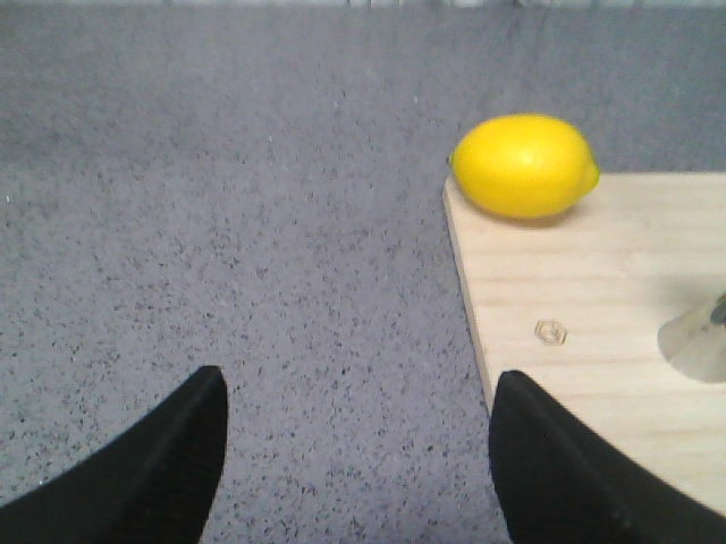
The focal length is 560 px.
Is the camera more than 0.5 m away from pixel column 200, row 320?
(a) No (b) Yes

(a)

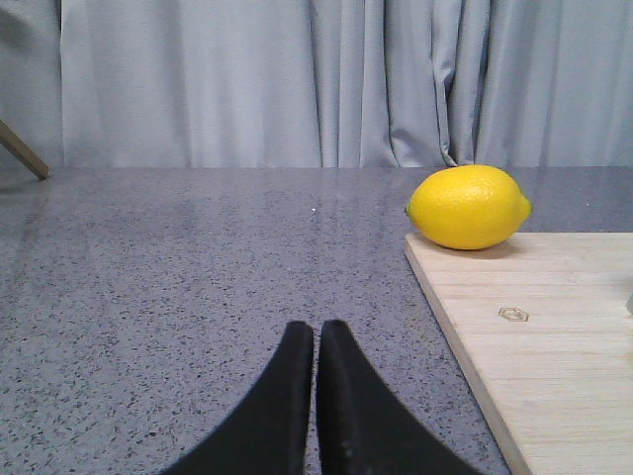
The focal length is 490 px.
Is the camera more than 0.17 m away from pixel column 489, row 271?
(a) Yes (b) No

(a)

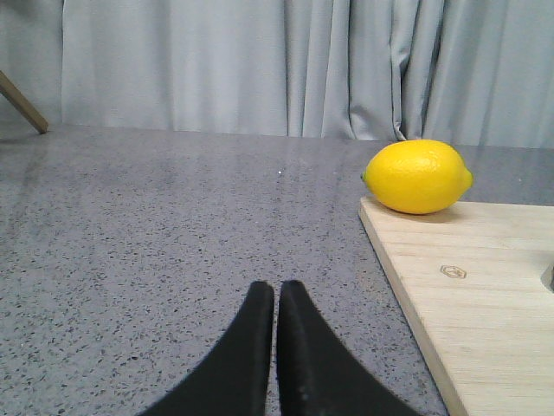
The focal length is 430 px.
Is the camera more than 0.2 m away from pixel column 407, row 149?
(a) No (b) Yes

(b)

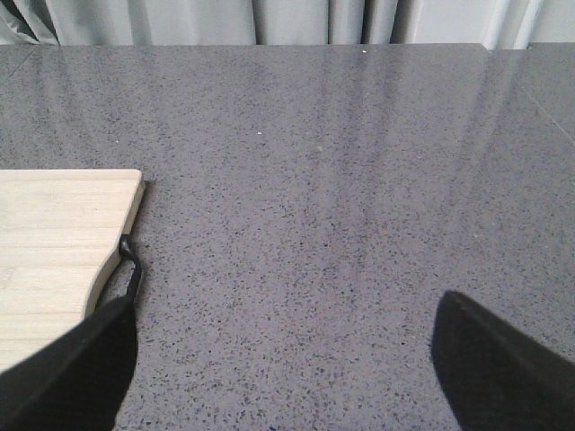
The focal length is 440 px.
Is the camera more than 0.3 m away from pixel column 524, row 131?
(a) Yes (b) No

(a)

